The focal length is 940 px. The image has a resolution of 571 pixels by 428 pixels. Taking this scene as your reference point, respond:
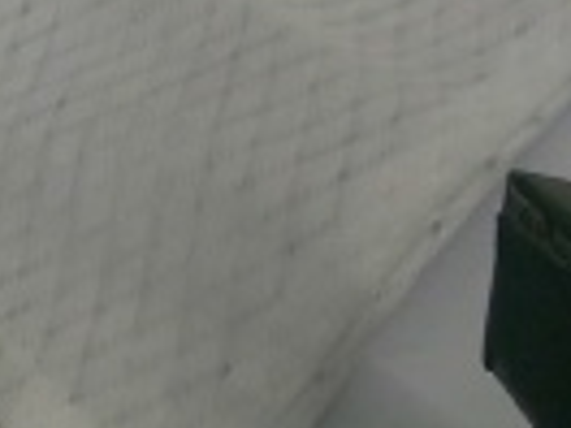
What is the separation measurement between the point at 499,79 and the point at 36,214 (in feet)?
0.276

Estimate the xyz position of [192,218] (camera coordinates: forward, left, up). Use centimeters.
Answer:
(15.7, 1.6, -0.1)

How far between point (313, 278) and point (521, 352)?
59 millimetres

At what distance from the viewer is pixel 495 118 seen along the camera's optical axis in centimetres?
16.9

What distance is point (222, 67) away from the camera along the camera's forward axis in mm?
168

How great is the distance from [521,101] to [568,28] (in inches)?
0.73

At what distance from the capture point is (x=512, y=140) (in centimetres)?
16.7

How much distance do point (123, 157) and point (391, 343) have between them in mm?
54

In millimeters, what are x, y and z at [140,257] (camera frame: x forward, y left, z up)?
(154, 24, -7)

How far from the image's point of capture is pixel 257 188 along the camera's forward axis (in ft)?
0.524

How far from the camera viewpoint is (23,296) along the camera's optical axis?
14.8 cm

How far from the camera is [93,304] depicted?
15.0cm

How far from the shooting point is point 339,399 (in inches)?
5.82

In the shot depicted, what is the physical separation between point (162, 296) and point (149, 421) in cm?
2.0

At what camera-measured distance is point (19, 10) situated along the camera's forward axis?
17.0cm

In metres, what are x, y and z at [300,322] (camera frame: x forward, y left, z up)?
(0.151, -0.002, -0.017)

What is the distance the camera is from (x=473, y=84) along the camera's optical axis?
0.562 feet

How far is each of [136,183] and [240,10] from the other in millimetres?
39
